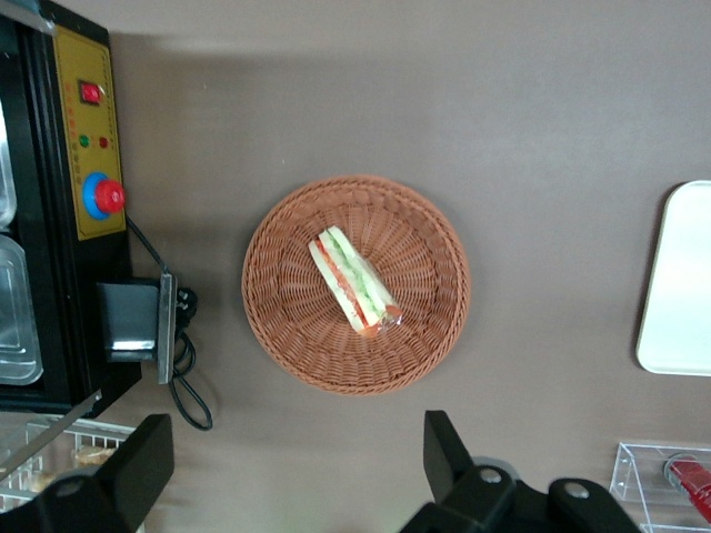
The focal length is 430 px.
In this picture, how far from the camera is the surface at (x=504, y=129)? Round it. 55 cm
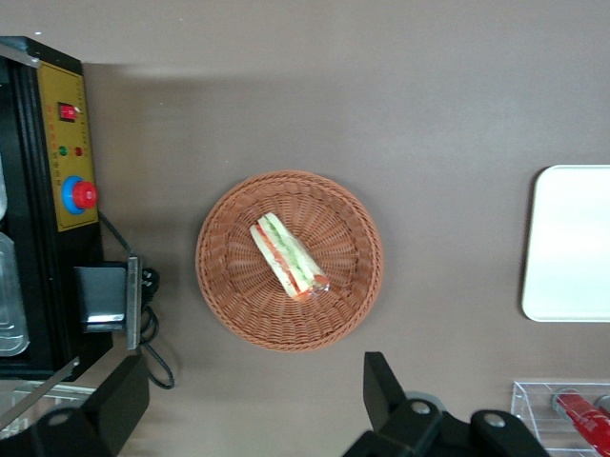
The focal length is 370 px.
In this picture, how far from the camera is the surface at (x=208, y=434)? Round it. 70 cm
